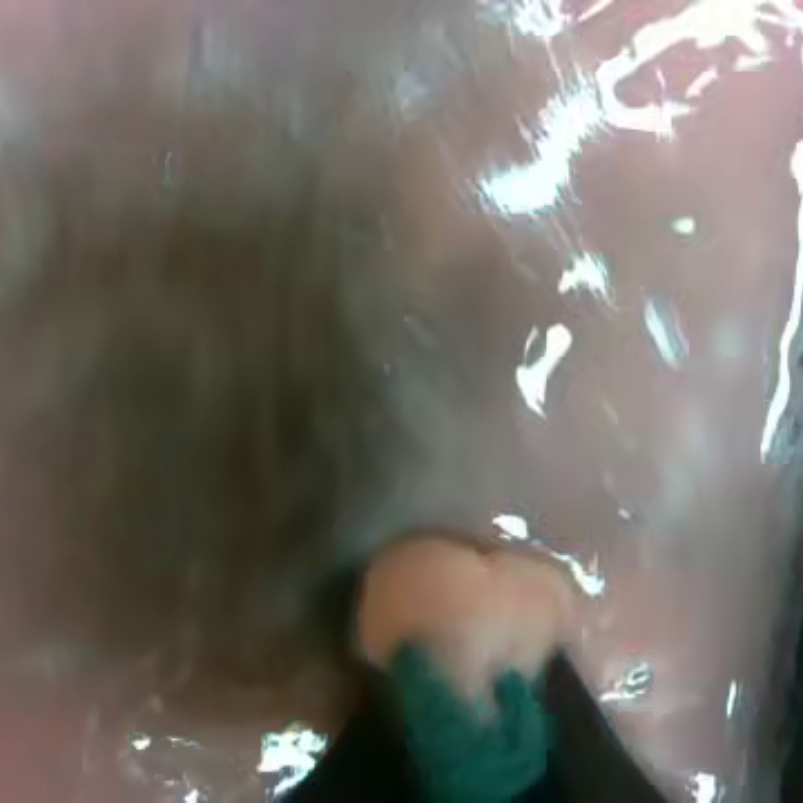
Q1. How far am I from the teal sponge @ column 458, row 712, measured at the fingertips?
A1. approx 2.6 centimetres

